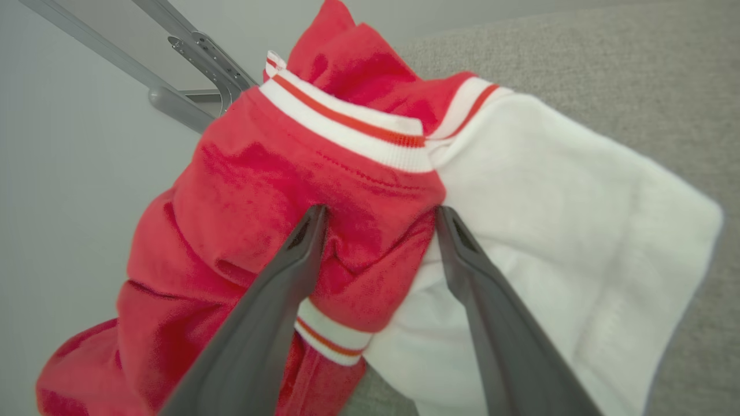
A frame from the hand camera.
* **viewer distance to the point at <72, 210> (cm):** 38.0
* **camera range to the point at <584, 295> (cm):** 8.1
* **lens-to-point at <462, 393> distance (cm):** 8.4
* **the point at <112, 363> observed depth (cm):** 9.9
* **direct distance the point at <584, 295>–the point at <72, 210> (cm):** 57.1
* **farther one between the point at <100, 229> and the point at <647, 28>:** point at <100, 229>
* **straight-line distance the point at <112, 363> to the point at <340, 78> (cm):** 13.9
